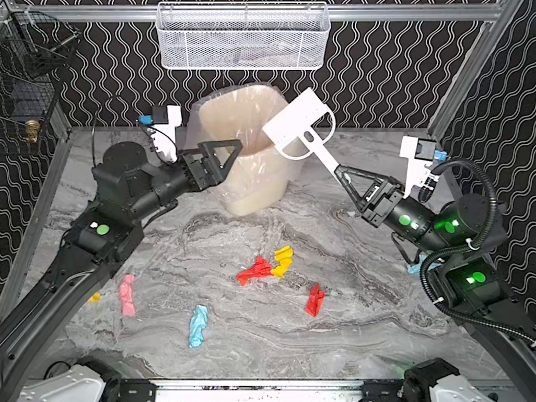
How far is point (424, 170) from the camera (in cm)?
57.6
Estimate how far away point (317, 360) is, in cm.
81.4
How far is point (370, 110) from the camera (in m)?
1.216
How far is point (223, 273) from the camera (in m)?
0.934
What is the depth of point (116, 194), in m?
0.502
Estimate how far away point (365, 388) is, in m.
0.773
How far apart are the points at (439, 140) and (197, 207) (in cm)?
81.7
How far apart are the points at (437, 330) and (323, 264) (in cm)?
27.2
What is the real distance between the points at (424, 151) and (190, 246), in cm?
60.6
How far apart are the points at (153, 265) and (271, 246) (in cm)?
29.6
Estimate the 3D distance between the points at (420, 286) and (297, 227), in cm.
31.4
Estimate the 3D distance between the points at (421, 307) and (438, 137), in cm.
61.3
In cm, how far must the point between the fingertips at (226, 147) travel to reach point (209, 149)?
9.4
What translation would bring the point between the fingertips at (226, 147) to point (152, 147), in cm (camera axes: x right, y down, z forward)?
-11.4, 0.4, -6.7
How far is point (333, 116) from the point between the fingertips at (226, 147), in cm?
18.2
